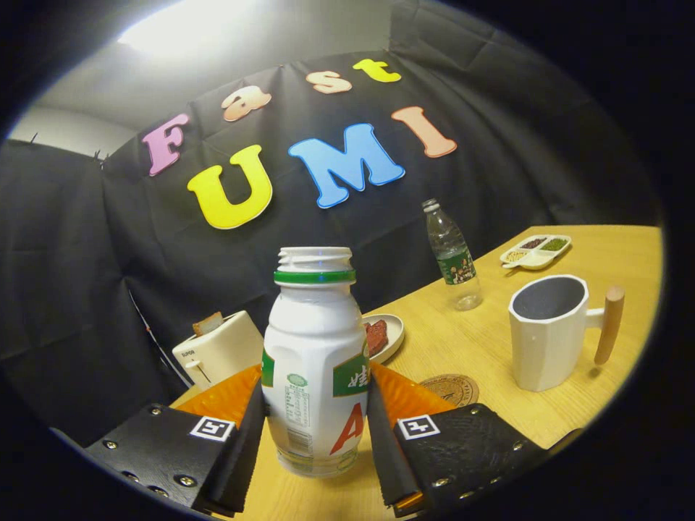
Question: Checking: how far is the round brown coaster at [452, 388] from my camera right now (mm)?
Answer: Approximately 190 millimeters

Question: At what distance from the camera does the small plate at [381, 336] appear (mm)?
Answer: Approximately 346 millimeters

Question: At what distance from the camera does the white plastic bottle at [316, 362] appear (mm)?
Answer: Approximately 91 millimeters

